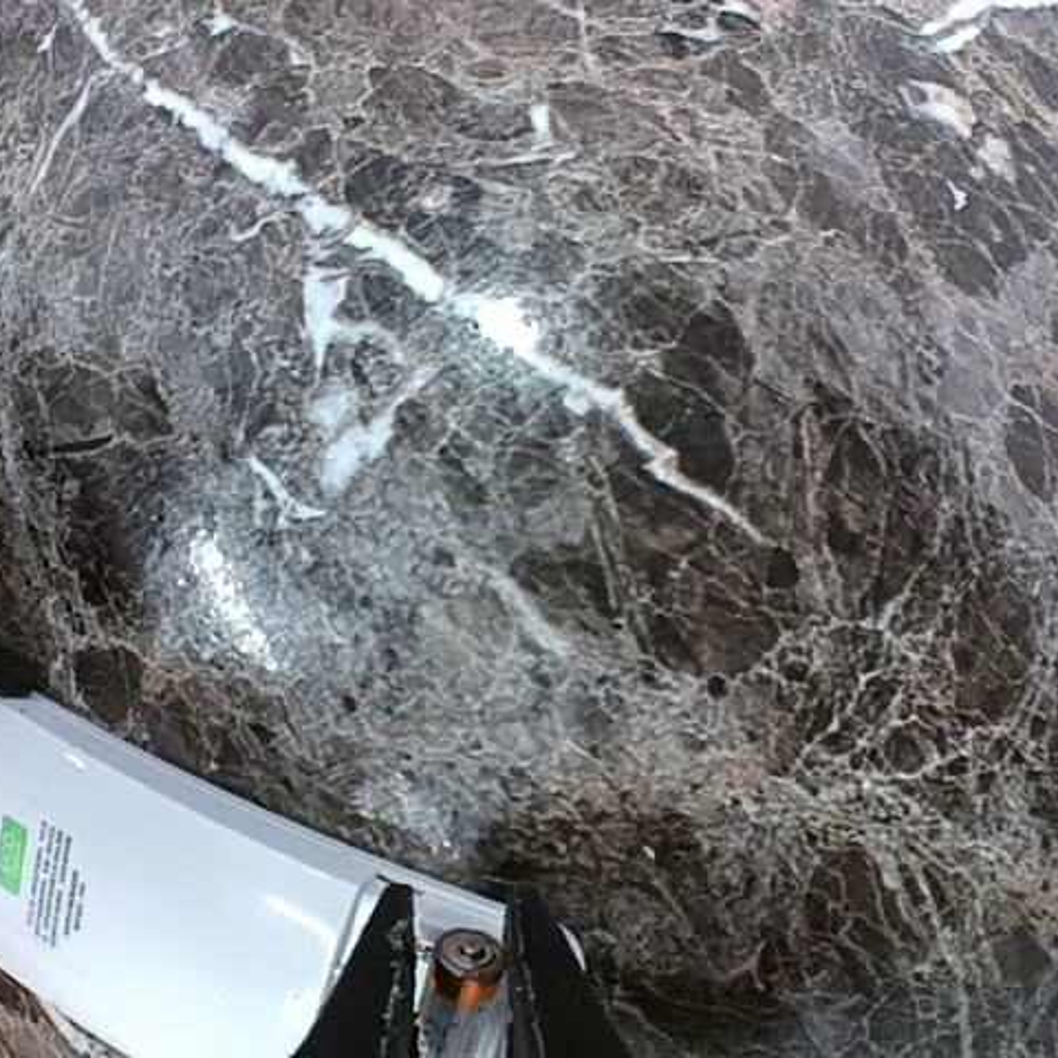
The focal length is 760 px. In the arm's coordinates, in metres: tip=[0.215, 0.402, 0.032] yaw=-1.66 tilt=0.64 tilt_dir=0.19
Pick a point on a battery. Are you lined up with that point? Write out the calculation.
Battery: at (474, 981)
Spot straight below the gripper: (487, 873)
Gap right in the picture: about 0.007 m
Gap up in the picture: about 0.002 m
Picture right, in the arm's axes = (cos(yaw), sin(yaw)) = (cos(-1.66), sin(-1.66)) = (-0.089, -0.996)
Picture up, in the arm's axes = (-sin(yaw), cos(yaw)) = (0.996, -0.089)
Move = gap right * picture right + gap up * picture up = 0.007 * (-0.089, -0.996) + 0.002 * (0.996, -0.089) = (0.001, -0.007) m
Target = tip + move = (0.215, 0.402) + (0.001, -0.007) = (0.216, 0.395) m
Distance to move = sqrt(0.001^2 + (-0.007)^2) = 0.007 m
Lined up (within 0.02 m)? 0.007 < 0.02, so yes
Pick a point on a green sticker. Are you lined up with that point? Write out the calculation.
Green sticker: at (9, 836)
Spot straight below the gripper: (487, 873)
Gap right in the picture: about -0.085 m
Gap up in the picture: about 0.000 m
Picture right, in the arm's axes = (cos(yaw), sin(yaw)) = (cos(-1.66), sin(-1.66)) = (-0.089, -0.996)
Picture up, in the arm's axes = (-sin(yaw), cos(yaw)) = (0.996, -0.089)
Move = gap right * picture right + gap up * picture up = -0.085 * (-0.089, -0.996) + 0.000 * (0.996, -0.089) = (0.008, 0.085) m
Target = tip + move = (0.215, 0.402) + (0.008, 0.085) = (0.223, 0.487) m
Distance to move = sqrt(0.008^2 + 0.085^2) = 0.085 m
Lined up (within 0.02 m)? 0.085 >= 0.02, so no
